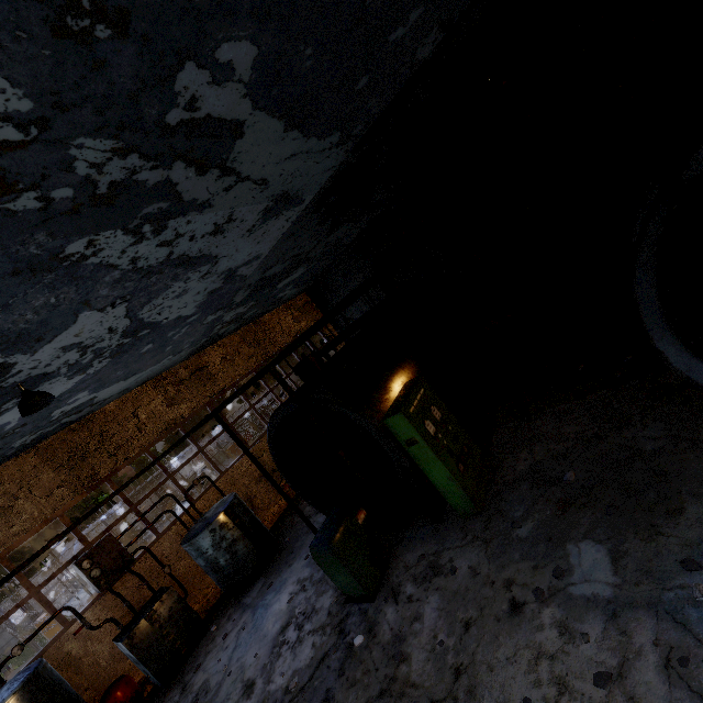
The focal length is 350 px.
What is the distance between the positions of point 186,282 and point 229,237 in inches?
53.7

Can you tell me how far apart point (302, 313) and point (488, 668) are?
16947 millimetres

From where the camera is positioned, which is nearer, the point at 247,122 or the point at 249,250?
the point at 247,122

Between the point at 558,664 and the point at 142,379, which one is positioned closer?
the point at 558,664

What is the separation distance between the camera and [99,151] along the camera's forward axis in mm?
3176

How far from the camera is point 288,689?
6020 millimetres

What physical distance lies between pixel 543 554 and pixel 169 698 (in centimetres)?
921

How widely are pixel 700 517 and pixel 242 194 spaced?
7.46m

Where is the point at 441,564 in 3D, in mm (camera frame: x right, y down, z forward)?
(1549, 3678, 6082)

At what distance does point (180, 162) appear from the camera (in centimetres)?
402

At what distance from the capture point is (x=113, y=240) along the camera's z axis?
4.40 m

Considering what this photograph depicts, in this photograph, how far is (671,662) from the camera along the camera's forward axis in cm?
325

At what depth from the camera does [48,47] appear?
227 centimetres

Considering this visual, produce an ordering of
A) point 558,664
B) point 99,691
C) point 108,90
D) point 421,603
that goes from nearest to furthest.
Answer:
point 108,90, point 558,664, point 421,603, point 99,691

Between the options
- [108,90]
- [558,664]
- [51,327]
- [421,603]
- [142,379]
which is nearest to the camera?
[108,90]

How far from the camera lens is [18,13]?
6.68 feet

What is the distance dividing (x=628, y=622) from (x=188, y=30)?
6.91 m

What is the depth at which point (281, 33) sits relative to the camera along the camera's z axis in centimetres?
344

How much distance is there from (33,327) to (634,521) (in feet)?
27.6

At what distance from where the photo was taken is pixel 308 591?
8.02m

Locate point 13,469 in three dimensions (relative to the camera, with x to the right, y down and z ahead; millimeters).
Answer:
(-8866, 3100, 9227)

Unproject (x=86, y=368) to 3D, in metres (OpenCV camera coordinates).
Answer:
(-5.61, 0.36, 7.43)

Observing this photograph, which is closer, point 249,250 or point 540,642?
point 540,642
